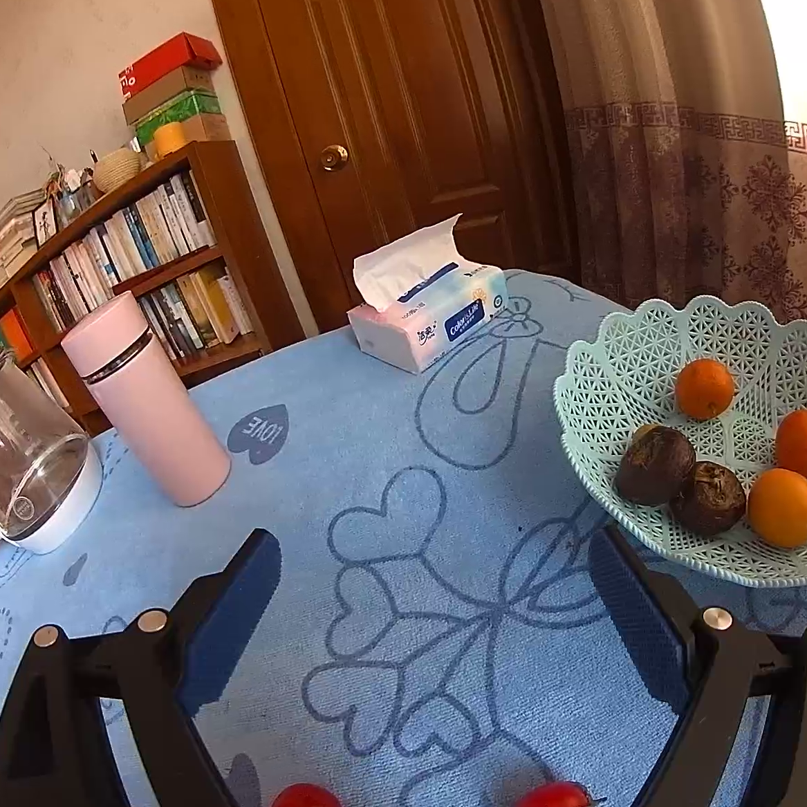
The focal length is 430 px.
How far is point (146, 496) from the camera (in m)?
0.310
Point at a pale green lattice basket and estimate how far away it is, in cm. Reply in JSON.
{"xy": [619, 387], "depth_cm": 25.4}
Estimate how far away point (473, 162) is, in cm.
98.2
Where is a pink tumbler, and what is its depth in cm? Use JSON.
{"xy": [145, 401], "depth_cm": 24.2}
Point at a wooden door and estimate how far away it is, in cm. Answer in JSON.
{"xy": [397, 97], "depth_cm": 86.5}
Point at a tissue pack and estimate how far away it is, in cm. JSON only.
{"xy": [429, 314], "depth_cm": 34.5}
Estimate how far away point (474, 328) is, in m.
0.383
